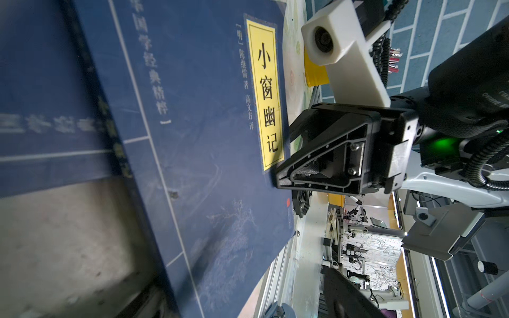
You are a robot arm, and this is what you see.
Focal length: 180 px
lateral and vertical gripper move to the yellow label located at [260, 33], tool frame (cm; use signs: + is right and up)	(+1.2, +11.5)
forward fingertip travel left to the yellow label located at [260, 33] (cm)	10.0
